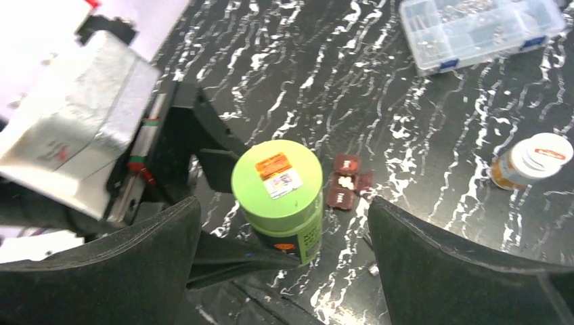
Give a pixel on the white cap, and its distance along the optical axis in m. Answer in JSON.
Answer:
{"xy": [531, 161], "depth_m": 0.333}

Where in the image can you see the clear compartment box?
[480, 31]

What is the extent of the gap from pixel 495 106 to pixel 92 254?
0.54 metres

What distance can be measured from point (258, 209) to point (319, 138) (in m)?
0.38

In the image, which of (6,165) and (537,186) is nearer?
(6,165)

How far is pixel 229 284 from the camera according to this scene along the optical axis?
19.40 inches

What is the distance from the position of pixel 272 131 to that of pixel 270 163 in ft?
1.28

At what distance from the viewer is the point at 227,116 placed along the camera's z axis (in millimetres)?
583

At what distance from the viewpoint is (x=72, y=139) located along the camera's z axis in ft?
0.29

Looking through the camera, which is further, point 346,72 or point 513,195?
point 346,72

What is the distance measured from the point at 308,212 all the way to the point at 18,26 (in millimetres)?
623

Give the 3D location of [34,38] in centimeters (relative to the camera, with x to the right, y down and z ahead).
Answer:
(-44.5, -22.2, 51.1)

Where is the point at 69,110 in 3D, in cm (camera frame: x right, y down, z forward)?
(-6.3, -1.6, 8.4)

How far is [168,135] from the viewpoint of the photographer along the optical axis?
0.16 metres

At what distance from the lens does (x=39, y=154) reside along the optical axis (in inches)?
3.73

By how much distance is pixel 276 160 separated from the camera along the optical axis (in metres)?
0.16

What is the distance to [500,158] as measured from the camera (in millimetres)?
398

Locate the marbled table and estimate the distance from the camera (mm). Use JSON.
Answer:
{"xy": [304, 68], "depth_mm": 566}

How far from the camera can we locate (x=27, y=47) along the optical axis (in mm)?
508

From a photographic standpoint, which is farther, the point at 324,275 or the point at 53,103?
the point at 324,275
